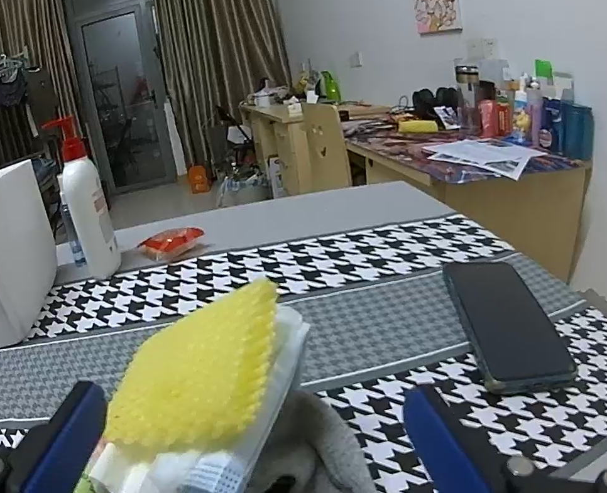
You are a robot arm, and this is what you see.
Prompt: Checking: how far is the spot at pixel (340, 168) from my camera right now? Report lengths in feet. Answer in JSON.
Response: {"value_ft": 3.8}

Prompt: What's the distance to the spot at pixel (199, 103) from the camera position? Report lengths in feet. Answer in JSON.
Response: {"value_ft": 11.6}

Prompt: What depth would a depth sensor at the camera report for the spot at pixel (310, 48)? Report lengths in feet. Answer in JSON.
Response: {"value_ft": 9.4}

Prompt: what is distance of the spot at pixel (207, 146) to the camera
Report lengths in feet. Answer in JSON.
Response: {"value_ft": 12.1}

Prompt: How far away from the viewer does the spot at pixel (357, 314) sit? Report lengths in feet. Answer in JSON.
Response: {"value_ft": 1.0}

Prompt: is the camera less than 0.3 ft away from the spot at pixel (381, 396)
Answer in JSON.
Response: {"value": false}

